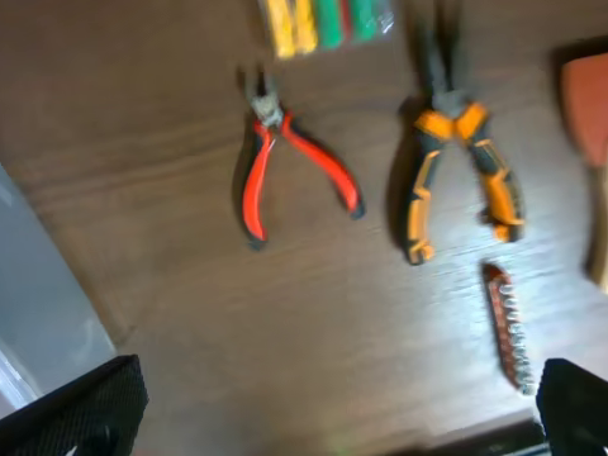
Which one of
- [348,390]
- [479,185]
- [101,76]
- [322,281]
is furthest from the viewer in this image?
[348,390]

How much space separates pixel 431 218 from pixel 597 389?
0.727 feet

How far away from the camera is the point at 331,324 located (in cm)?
31.8

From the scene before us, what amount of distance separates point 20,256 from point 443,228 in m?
0.283

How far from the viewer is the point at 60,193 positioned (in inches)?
10.65

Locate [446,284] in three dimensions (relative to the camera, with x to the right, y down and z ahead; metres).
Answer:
(0.110, 0.043, 0.308)

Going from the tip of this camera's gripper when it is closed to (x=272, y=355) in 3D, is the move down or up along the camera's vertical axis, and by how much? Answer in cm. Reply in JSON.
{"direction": "down", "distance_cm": 6.6}

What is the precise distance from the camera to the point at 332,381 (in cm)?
34.0

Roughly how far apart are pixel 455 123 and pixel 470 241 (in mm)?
92

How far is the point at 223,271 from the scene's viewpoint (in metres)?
0.296

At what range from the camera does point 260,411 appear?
349mm

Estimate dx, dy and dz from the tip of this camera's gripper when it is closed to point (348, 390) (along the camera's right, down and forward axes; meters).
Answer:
(0.031, 0.103, 0.250)

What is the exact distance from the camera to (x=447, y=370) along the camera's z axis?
13.46 inches

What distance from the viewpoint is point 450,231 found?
291 millimetres

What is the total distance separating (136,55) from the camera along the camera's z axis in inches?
9.50

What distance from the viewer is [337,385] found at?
0.342 meters

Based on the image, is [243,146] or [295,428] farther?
[295,428]

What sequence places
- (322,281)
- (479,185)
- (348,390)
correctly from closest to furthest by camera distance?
(479,185) < (322,281) < (348,390)

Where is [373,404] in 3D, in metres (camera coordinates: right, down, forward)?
(0.060, 0.153, 0.352)

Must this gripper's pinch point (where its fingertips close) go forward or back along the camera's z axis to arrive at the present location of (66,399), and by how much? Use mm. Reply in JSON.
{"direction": "back", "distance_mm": 20}

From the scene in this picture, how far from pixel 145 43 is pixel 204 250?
0.132 m

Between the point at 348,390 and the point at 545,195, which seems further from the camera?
the point at 348,390

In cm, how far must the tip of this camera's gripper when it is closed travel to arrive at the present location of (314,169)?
19.0

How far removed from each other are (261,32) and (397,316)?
8.69 inches

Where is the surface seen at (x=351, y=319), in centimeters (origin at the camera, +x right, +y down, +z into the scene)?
(3.7, 7.1, 31.7)

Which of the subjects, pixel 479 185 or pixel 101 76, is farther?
pixel 479 185
